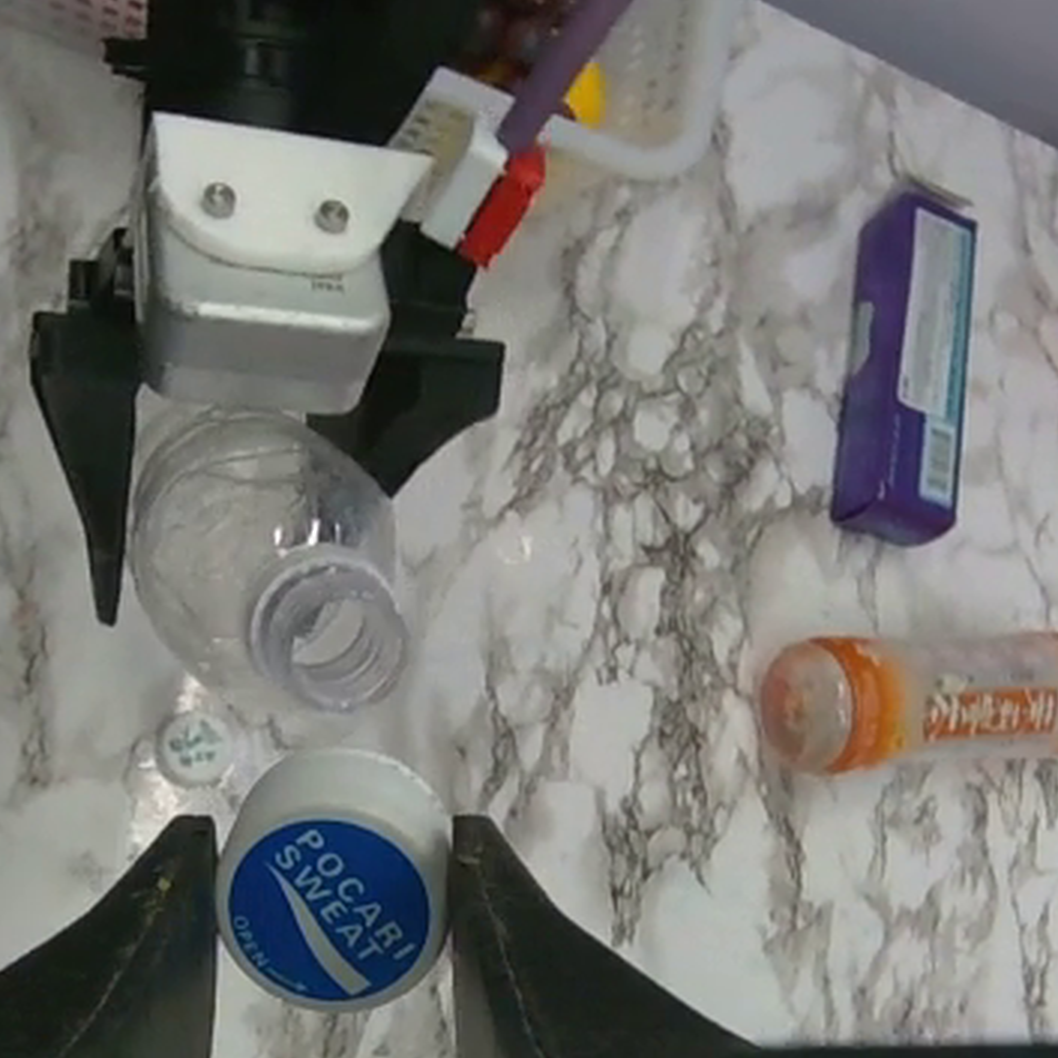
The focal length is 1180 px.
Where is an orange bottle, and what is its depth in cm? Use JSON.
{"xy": [846, 702], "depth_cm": 52.4}
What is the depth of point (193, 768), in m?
0.473
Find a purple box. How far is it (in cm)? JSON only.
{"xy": [900, 424], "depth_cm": 59.5}
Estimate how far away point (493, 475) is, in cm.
55.6
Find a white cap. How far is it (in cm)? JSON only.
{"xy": [334, 858], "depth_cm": 13.7}
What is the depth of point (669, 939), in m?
0.541
